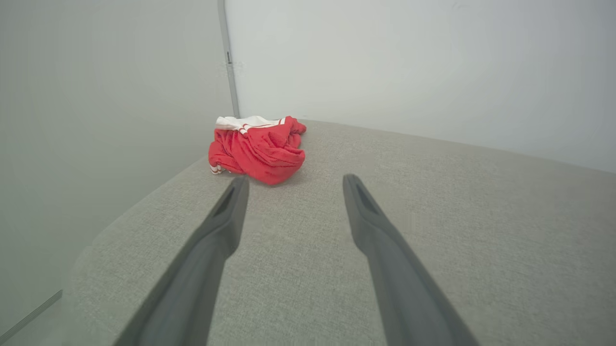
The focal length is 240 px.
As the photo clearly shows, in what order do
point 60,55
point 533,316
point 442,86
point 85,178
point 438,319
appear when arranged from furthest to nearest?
point 442,86
point 85,178
point 60,55
point 533,316
point 438,319

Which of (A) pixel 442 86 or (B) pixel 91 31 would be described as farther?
(A) pixel 442 86

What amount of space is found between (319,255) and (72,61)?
0.56 metres

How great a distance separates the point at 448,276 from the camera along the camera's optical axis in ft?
0.70

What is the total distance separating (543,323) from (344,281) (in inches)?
6.52

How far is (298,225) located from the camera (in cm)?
26.8

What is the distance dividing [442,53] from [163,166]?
0.79 m

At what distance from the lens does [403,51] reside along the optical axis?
604 mm

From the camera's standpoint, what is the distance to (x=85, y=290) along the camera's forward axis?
0.23m

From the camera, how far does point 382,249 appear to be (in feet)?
0.22

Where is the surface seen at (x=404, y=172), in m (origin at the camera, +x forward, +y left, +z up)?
(0.352, -0.146, -0.012)

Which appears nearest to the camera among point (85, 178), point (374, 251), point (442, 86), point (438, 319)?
point (438, 319)

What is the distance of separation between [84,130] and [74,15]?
215mm

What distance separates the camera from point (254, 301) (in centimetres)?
20.4

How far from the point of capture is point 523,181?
33.4 centimetres

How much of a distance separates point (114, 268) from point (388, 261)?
29.7cm

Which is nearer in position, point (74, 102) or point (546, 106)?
point (74, 102)

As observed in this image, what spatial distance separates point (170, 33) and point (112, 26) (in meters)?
0.14

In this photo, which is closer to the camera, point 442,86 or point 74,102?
point 74,102

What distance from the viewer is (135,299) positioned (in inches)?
8.41

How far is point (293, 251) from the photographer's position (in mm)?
241

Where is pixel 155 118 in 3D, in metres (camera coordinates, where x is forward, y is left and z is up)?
(0.600, 0.390, 0.120)

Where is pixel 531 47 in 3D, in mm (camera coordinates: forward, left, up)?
(498, -501, 263)
